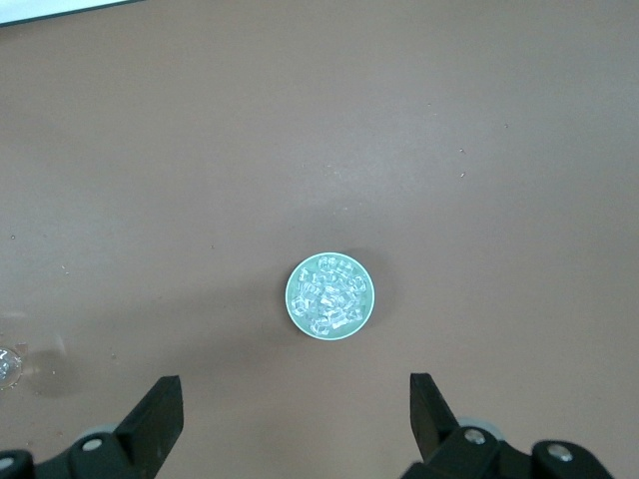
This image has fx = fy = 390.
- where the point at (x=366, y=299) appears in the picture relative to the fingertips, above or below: above
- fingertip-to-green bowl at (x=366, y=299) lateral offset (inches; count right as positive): 3.3
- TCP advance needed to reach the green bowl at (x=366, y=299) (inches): 16.4
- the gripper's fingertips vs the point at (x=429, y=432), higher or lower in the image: higher
